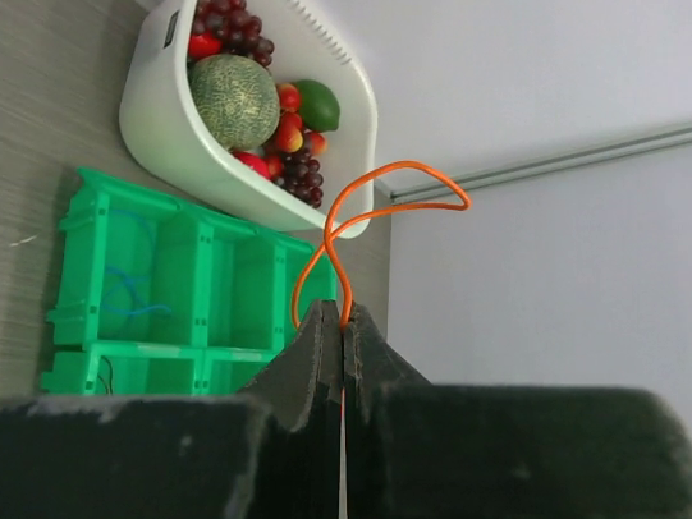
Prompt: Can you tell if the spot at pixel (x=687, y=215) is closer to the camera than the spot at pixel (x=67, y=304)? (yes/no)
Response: no

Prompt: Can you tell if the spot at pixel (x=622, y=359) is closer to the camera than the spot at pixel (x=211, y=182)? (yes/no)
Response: no

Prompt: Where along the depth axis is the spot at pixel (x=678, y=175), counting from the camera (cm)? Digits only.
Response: 82.3

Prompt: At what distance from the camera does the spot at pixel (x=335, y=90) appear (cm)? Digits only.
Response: 76.1

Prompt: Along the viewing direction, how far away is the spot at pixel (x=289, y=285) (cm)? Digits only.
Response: 71.9

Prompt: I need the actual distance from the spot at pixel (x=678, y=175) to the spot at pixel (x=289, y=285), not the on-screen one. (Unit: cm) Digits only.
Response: 66.8

